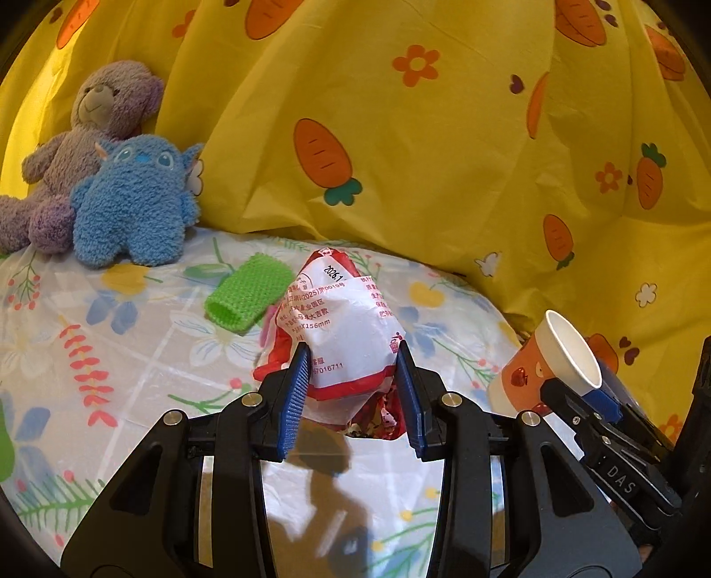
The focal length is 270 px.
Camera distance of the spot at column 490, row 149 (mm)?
Roughly 330 mm from the viewpoint.
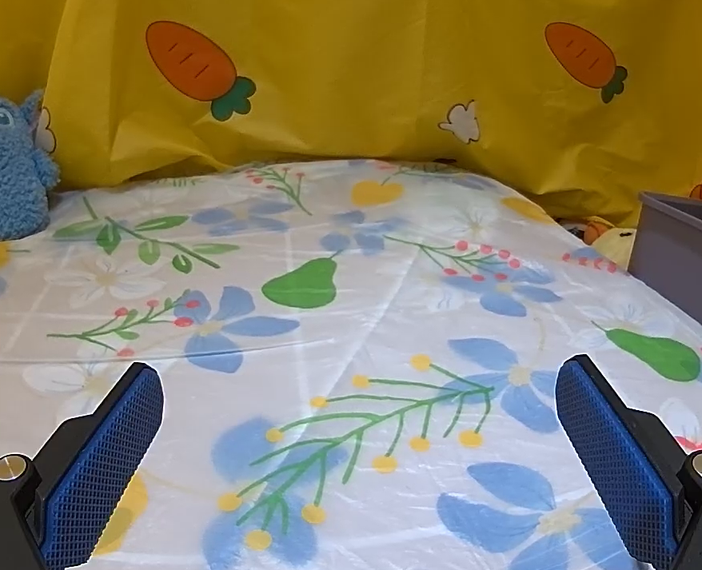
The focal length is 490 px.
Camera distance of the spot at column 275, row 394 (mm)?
Roughly 281 mm from the viewpoint.
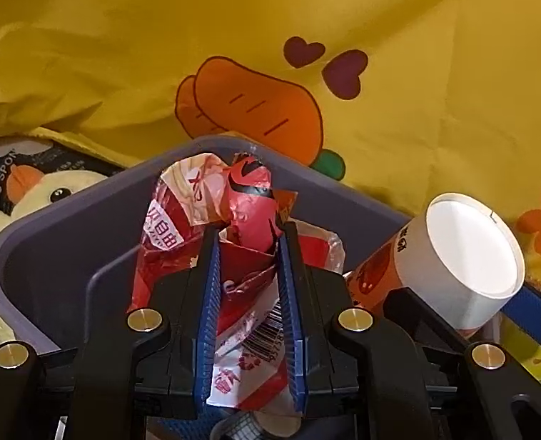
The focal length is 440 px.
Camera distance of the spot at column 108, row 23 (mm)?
Roughly 413 mm from the viewpoint.
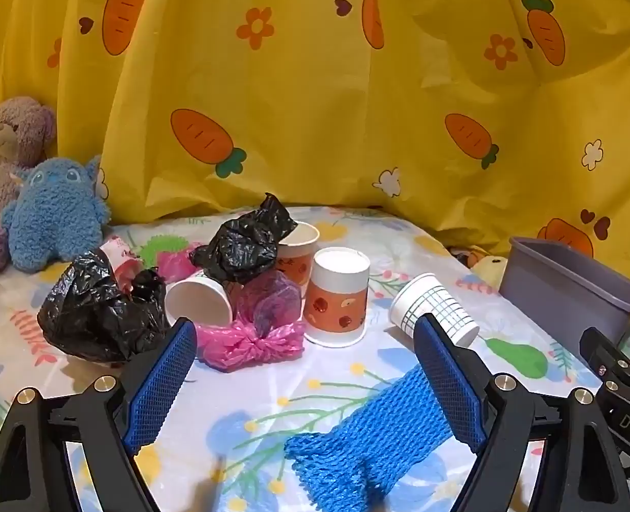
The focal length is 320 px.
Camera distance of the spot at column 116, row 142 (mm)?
Roughly 387 mm from the viewpoint.
